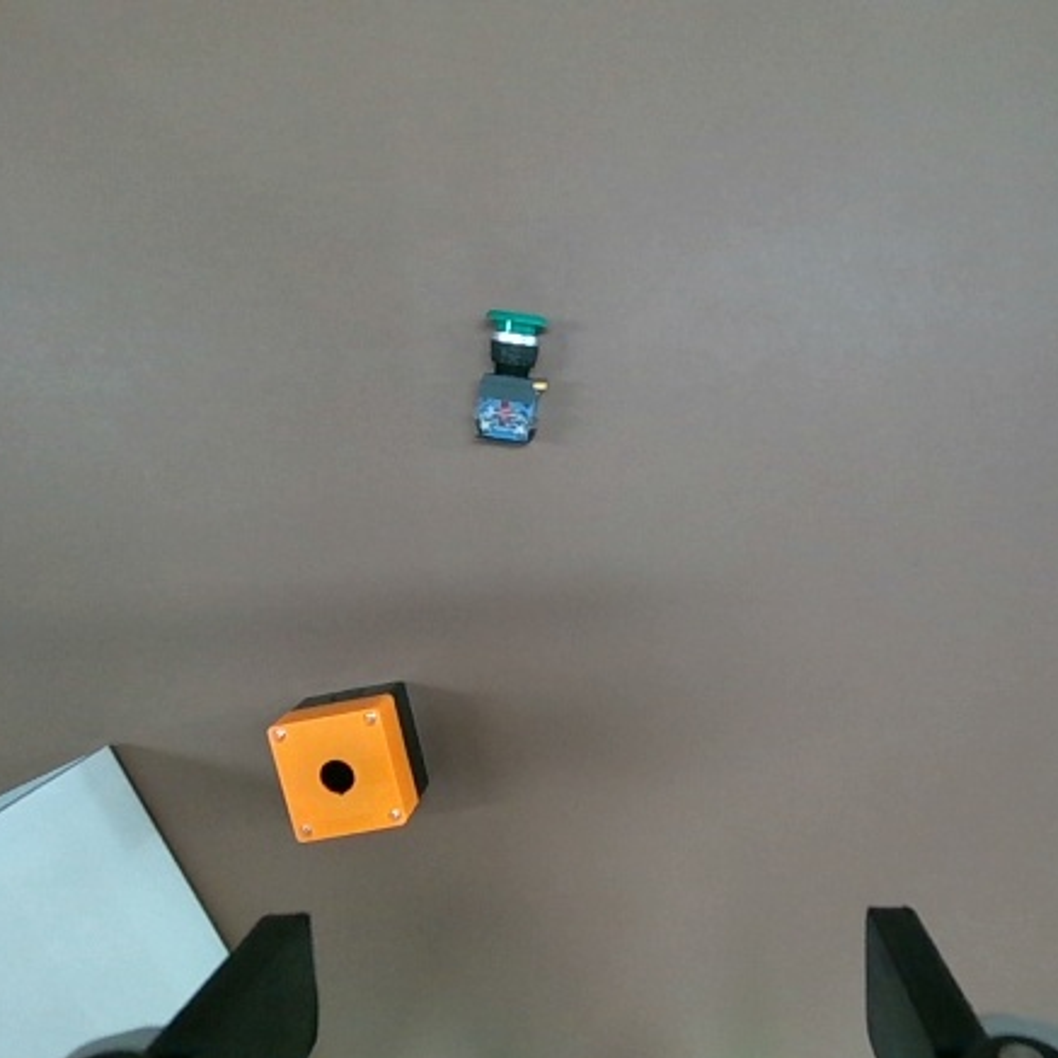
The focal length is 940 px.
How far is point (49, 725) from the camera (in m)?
0.640
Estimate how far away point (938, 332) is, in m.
0.591
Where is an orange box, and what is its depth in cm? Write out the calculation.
Pixel: (347, 749)
Edge pixels: (279, 777), (419, 749)
Span in the image = sqrt((419 - 279)^2 + (777 - 749)^2) = 143 px
Actual span: about 8.7 cm
Depth = focal length * actual span / span in the image = 940 * 8.7 / 143 = 57.2 cm
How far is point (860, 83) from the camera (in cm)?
56.3
